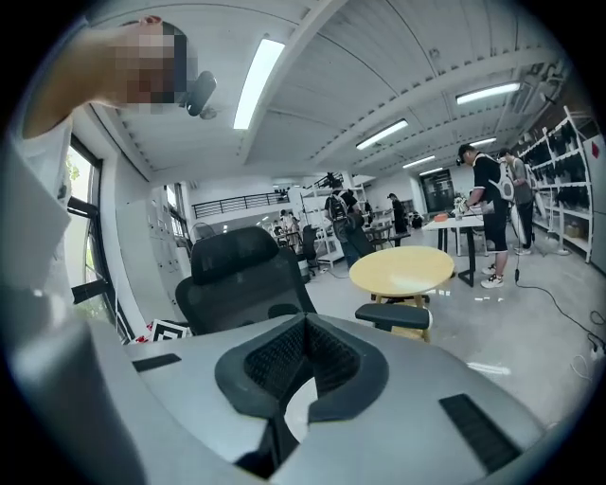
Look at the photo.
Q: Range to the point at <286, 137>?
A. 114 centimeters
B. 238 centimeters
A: B.
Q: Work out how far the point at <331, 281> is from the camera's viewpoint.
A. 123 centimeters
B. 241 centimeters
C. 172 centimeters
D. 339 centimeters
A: B.
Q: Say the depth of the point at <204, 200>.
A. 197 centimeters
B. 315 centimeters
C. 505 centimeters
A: C.
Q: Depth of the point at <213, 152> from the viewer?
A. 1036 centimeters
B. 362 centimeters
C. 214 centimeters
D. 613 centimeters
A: C.
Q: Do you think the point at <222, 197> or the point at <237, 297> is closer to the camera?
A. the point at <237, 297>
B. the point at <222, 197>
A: A.
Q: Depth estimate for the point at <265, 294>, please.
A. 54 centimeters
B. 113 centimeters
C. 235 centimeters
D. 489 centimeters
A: A.
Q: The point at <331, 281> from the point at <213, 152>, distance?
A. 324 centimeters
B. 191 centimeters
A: A.
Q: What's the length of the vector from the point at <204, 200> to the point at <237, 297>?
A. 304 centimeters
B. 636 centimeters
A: B.
